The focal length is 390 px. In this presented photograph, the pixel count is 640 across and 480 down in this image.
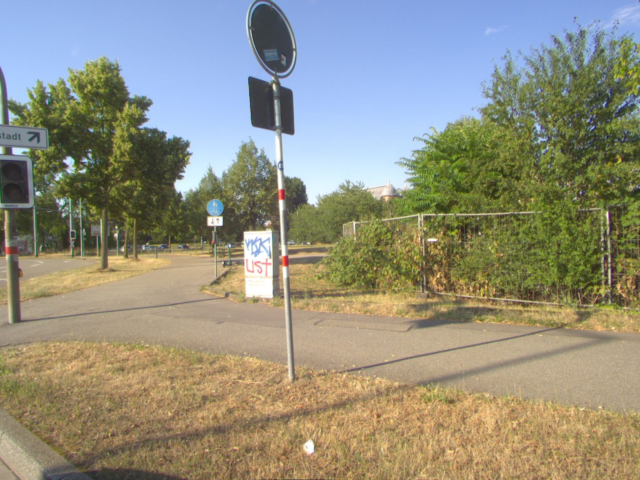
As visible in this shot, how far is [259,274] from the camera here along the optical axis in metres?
8.77

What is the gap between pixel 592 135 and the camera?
758 centimetres

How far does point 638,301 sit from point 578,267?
3.45ft

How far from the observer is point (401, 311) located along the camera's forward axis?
716 centimetres

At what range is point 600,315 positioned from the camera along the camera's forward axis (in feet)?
20.3

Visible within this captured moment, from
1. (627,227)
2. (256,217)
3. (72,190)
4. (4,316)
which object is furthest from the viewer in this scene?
(256,217)

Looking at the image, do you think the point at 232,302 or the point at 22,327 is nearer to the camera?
the point at 22,327

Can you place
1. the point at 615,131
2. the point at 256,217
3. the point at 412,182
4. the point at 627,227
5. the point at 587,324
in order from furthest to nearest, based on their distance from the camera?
the point at 256,217
the point at 412,182
the point at 615,131
the point at 627,227
the point at 587,324

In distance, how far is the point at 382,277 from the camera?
435 inches

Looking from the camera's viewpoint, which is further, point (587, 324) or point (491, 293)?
point (491, 293)

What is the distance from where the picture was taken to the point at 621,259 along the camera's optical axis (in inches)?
301

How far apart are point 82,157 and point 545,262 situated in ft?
58.0

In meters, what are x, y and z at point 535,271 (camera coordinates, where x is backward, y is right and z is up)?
(-8.17, 4.30, -0.62)

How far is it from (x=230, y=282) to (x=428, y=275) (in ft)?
21.1

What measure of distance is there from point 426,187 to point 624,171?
4.31 m

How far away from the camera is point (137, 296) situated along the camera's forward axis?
33.9 ft

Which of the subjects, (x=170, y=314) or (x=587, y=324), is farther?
(x=170, y=314)

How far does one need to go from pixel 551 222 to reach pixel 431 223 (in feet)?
9.67

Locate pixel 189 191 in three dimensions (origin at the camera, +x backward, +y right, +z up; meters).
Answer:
(-41.37, -13.98, 5.04)

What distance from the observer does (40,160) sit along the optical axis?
15.7 metres

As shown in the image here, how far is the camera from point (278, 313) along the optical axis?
7.47 meters

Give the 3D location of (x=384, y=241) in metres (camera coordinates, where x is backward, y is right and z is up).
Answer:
(-11.08, 1.78, -0.03)

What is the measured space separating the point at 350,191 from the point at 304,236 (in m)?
19.4
